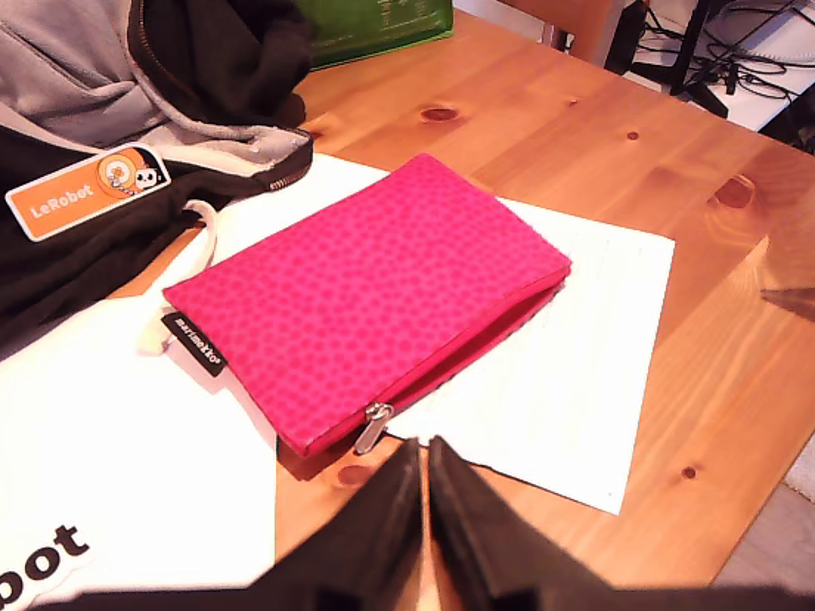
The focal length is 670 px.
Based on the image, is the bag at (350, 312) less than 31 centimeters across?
yes
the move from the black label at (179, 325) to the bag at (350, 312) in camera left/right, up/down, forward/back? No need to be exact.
right by 9 centimeters, up by 1 centimeter and back by 1 centimeter
